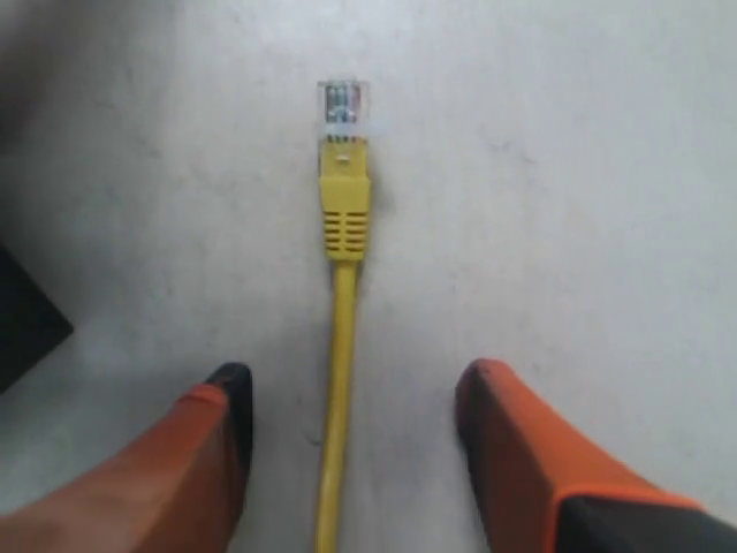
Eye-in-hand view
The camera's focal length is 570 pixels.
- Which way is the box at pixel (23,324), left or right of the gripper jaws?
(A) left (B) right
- (A)
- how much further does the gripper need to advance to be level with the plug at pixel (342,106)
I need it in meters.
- 0.026 m
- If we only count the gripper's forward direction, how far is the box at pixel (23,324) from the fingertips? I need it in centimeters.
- 0.7 cm
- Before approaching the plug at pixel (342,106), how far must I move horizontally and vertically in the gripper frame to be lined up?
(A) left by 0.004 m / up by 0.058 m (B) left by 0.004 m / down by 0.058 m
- (A)
